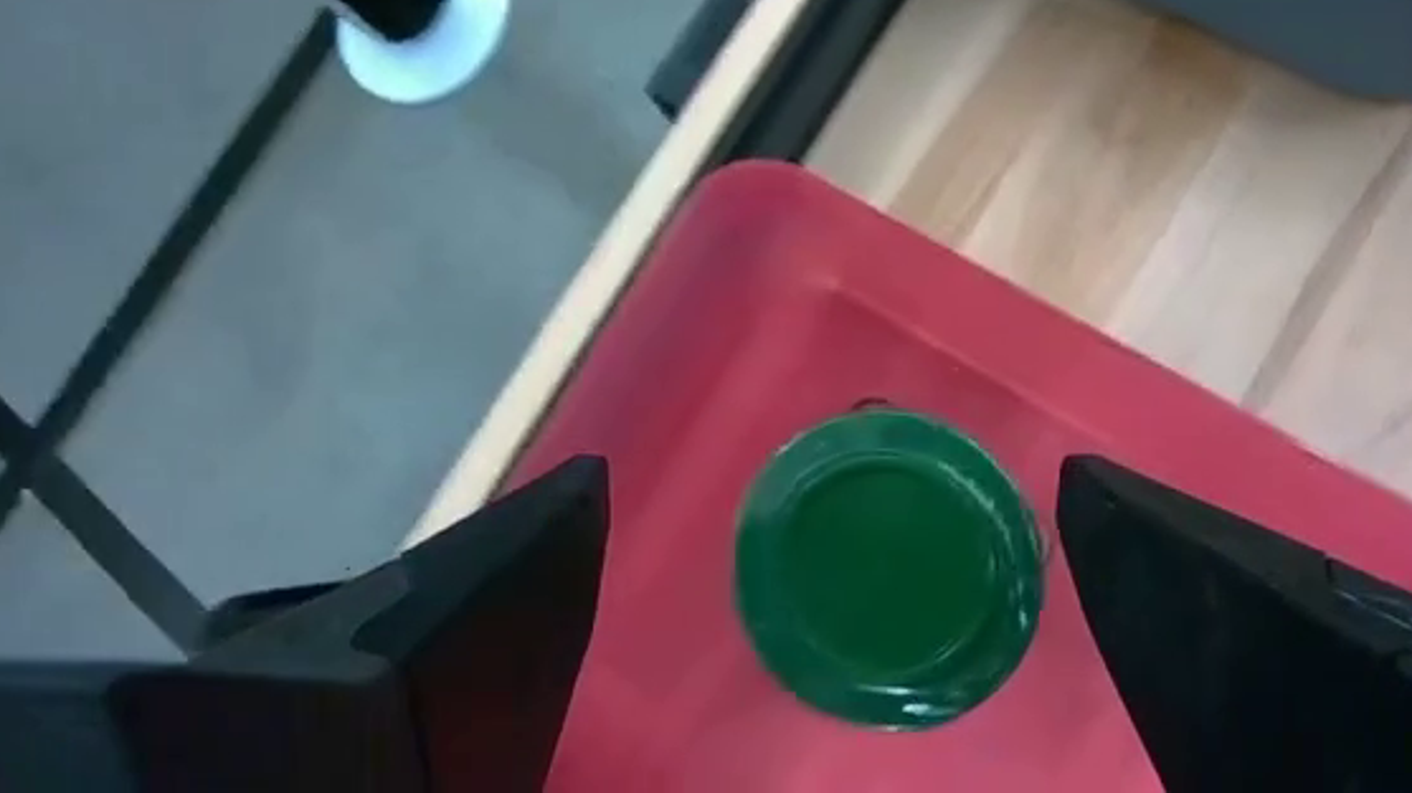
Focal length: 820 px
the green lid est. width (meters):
0.043
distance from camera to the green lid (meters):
0.116
